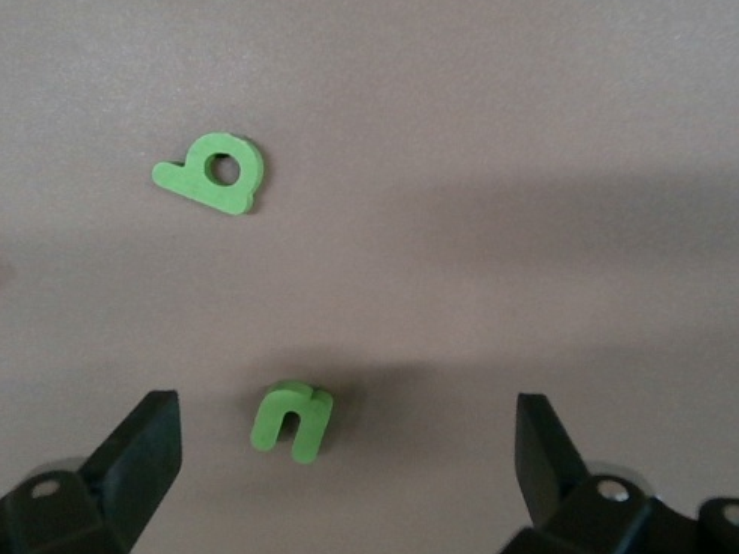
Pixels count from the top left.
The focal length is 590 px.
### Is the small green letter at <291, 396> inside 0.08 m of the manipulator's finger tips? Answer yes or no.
yes

